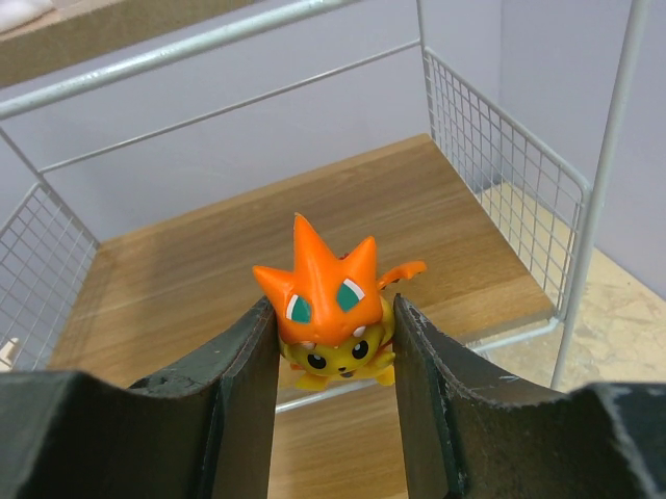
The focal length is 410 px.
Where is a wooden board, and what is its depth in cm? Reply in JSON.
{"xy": [168, 285], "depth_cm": 27.8}
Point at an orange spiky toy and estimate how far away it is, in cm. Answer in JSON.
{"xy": [334, 312], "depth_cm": 11.8}
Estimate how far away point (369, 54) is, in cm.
50.1
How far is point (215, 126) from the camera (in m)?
0.498
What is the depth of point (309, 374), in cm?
13.4
